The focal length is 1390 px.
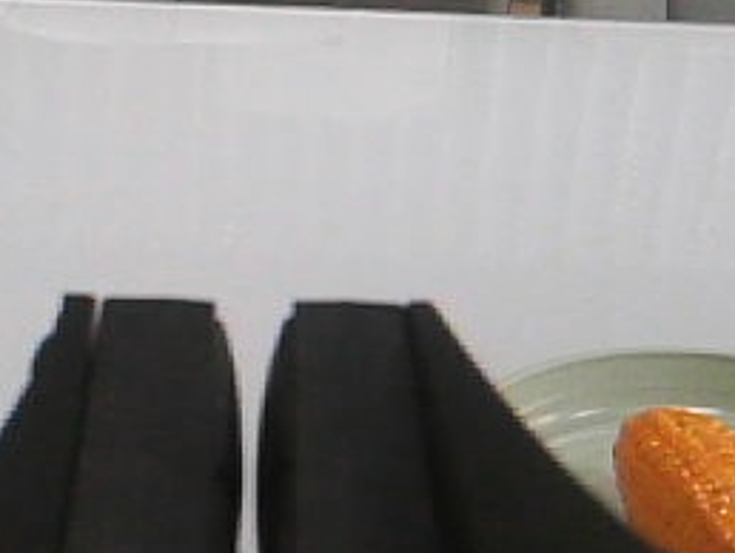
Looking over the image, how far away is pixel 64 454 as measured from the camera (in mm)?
90

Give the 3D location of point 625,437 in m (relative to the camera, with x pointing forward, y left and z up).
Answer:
(0.422, -0.074, -0.045)

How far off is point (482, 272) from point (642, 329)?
2.64 inches

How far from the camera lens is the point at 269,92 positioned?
740 millimetres

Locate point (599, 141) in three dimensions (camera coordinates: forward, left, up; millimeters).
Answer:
(717, -117, 69)

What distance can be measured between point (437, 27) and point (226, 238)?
0.324 metres

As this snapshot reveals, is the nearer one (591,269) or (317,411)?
(317,411)

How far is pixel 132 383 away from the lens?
99mm

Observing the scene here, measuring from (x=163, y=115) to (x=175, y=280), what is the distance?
0.573ft

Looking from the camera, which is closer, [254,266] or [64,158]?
[254,266]

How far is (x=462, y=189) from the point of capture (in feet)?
2.133

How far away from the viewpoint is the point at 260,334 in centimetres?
52.1

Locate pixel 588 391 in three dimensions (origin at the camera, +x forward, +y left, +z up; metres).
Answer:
(0.466, -0.070, -0.036)

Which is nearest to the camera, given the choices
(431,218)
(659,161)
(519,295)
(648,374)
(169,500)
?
(169,500)

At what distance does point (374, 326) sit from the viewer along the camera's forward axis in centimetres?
11.0

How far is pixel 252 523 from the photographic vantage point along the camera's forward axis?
27.4 cm

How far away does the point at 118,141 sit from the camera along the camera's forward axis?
0.666m

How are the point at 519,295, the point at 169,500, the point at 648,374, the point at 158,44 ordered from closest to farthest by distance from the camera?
the point at 169,500, the point at 648,374, the point at 519,295, the point at 158,44

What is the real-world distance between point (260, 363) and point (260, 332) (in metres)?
0.023

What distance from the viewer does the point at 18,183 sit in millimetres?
612

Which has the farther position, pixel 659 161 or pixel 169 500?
pixel 659 161

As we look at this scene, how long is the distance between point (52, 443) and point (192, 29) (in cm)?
74.8
